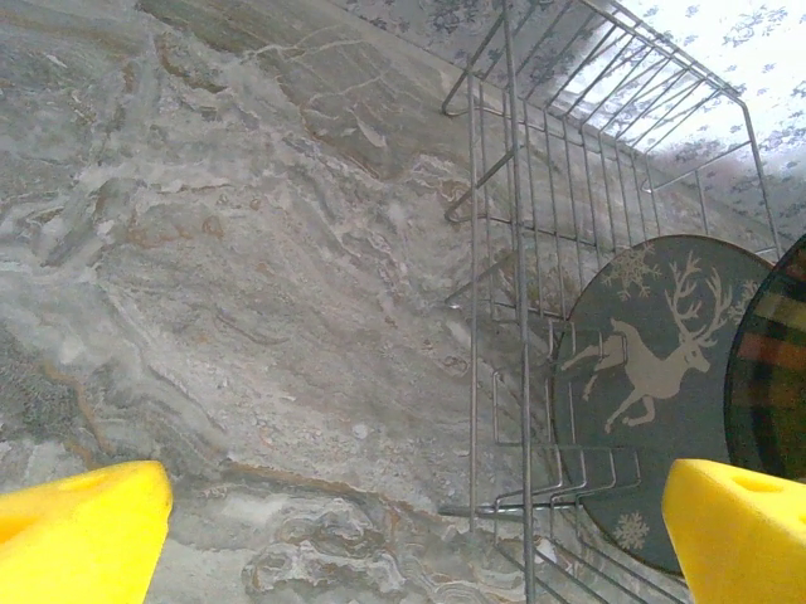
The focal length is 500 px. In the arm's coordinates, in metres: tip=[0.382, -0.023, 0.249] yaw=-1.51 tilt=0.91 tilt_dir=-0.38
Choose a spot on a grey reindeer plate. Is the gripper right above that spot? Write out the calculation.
Grey reindeer plate: pixel (668, 305)
Where the gripper would land: (227, 482)
Offset right in the image: about 0.253 m
Offset up in the image: about 0.113 m
Image right, in the arm's axes = (cos(yaw), sin(yaw)) = (cos(-1.51), sin(-1.51)) = (0.061, -0.998)
Image up, in the arm's axes = (-sin(yaw), cos(yaw)) = (0.998, 0.061)
Move = offset right * image right + offset up * image up = 0.253 * (0.061, -0.998) + 0.113 * (0.998, 0.061) = (0.128, -0.246) m
New position = tip + move = (0.382, -0.023) + (0.128, -0.246) = (0.510, -0.269) m
Distance to move = sqrt(0.128^2 + (-0.246)^2) = 0.277 m
Lined up (within 0.02 m)? 0.277 >= 0.02, so no
